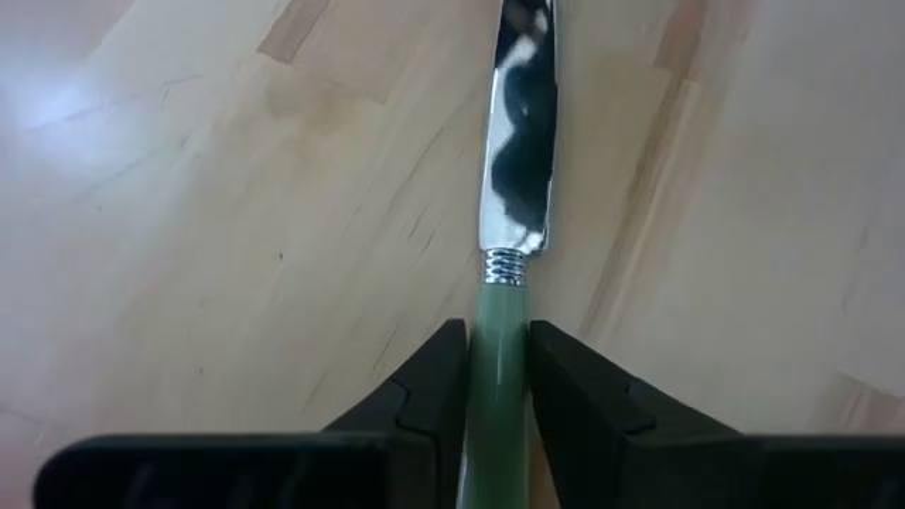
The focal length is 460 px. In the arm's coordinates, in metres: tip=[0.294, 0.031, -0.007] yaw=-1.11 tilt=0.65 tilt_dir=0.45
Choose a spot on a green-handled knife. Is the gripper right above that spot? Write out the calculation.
Green-handled knife: pixel (498, 396)
Spot straight below the gripper: (498, 338)
Error right in the picture ≈ -0.001 m
Error up in the picture ≈ -0.014 m
Picture right, in the arm's axes = (cos(yaw), sin(yaw)) = (cos(-1.11), sin(-1.11)) = (0.445, -0.896)
Picture up, in the arm's axes = (-sin(yaw), cos(yaw)) = (0.896, 0.445)
Move = error right × picture right + error up × picture up = -0.001 × (0.445, -0.896) + (-0.014) × (0.896, 0.445) = (-0.013, -0.005) m
New position = tip + move = (0.294, 0.031) + (-0.013, -0.005) = (0.281, 0.026) m
Length of the move = √((-0.013)² + (-0.005)²) = 0.014 m
Lined up (within 0.02 m)? 0.014 < 0.02, so yes
